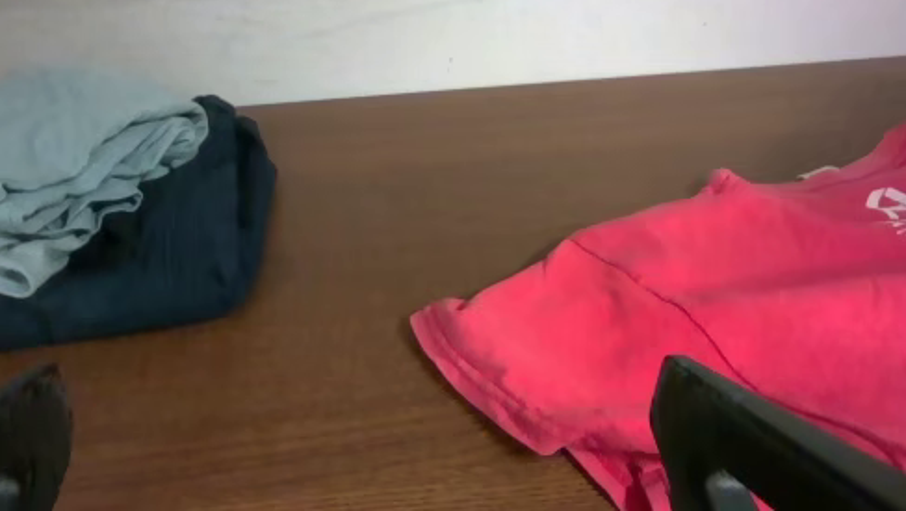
Is the grey garment at (12, 168) to the gripper's left or to its right? Format: JSON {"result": "left"}
From the tips of the fingers, how far forward along the approach axis is the grey garment at (12, 168) (inches)? Format: JSON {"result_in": 9.2}
